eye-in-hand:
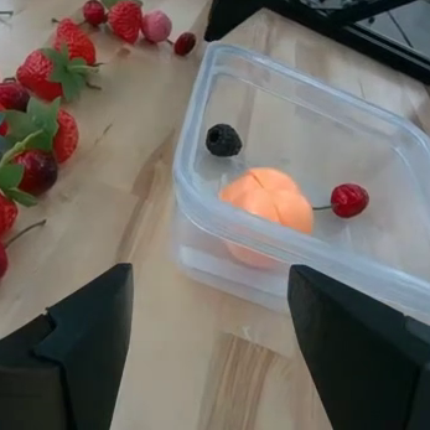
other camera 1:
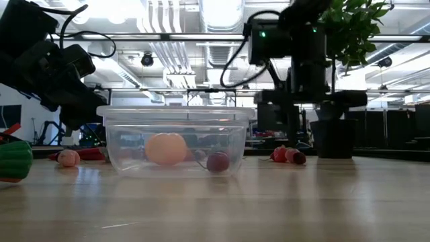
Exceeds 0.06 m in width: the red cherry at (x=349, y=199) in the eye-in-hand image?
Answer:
No
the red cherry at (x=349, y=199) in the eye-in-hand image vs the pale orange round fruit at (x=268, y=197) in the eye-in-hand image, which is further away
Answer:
The red cherry
